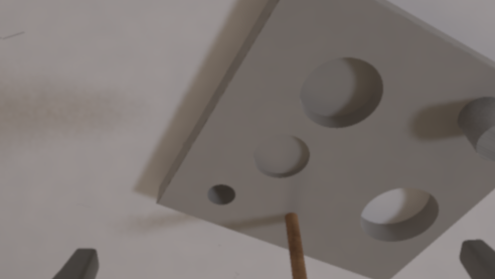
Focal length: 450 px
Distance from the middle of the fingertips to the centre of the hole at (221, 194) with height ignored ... 5.8 centimeters
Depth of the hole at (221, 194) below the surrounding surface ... 1.0 centimeters
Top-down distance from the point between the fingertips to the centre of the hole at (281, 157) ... 3.5 centimeters
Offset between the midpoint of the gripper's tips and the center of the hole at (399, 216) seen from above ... 9.7 centimeters
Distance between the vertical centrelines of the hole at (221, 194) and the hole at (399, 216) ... 8.5 centimeters
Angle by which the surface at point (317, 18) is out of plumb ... 90°
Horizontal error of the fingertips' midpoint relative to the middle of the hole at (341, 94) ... 3.1 centimeters
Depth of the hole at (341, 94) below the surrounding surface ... 0.8 centimeters
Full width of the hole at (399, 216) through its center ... 3.6 centimeters
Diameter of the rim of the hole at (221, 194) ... 1.3 centimeters
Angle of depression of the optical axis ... 52°
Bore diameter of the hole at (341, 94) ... 3.2 centimeters
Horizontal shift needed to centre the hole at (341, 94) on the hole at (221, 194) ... 7.1 centimeters
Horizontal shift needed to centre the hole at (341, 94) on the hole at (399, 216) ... 7.7 centimeters
